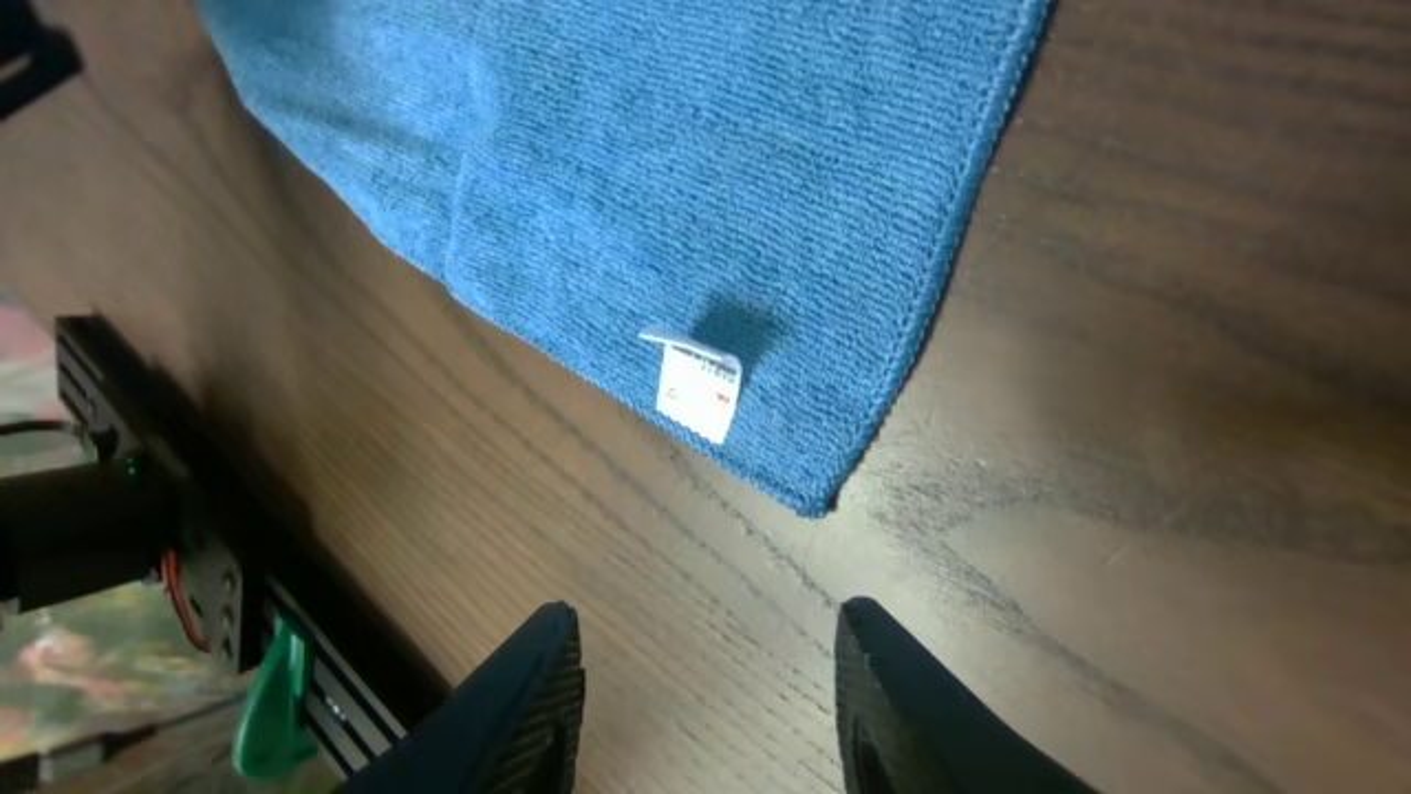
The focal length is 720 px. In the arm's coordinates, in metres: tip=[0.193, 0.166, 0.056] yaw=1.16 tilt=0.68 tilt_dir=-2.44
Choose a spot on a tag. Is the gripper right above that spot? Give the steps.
Tag: at (697, 389)
Going straight down, the gripper lands at: (897, 517)
Error right in the picture ≈ -0.050 m
Error up in the picture ≈ 0.024 m
Picture right, in the arm's axes = (cos(yaw), sin(yaw)) = (cos(1.16), sin(1.16)) = (0.399, 0.917)
Picture up, in the arm's axes = (-sin(yaw), cos(yaw)) = (-0.917, 0.399)
Move = error right × picture right + error up × picture up = -0.050 × (0.399, 0.917) + 0.024 × (-0.917, 0.399) = (-0.042, -0.036) m
New position = tip + move = (0.193, 0.166) + (-0.042, -0.036) = (0.151, 0.130) m
Length of the move = √((-0.042)² + (-0.036)²) = 0.055 m
Lined up (within 0.02 m)? 0.055 ≥ 0.02, so no
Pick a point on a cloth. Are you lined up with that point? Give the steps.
Cloth: at (688, 166)
Going straight down, the gripper lands at: (897, 517)
Error right in the picture ≈ -0.052 m
Error up in the picture ≈ 0.077 m
Picture right, in the arm's axes = (cos(yaw), sin(yaw)) = (cos(1.16), sin(1.16)) = (0.399, 0.917)
Picture up, in the arm's axes = (-sin(yaw), cos(yaw)) = (-0.917, 0.399)
Move = error right × picture right + error up × picture up = -0.052 × (0.399, 0.917) + 0.077 × (-0.917, 0.399) = (-0.091, -0.017) m
New position = tip + move = (0.193, 0.166) + (-0.091, -0.017) = (0.102, 0.149) m
Length of the move = √((-0.091)² + (-0.017)²) = 0.093 m
Lined up (within 0.02 m)? 0.093 ≥ 0.02, so no
